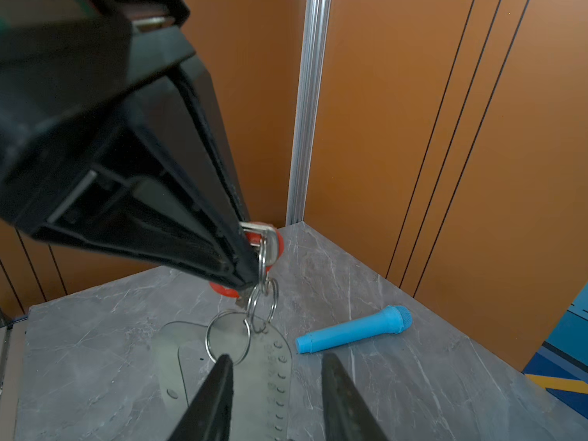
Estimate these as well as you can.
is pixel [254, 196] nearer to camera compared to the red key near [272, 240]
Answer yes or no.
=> no
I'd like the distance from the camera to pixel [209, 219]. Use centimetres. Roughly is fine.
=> 9 cm.
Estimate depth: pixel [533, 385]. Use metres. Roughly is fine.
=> Somewhere near 0.48 m.
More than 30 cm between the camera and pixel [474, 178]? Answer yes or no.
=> yes
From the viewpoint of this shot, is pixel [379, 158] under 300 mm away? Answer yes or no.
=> no
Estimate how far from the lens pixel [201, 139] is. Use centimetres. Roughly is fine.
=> Close to 8 cm.
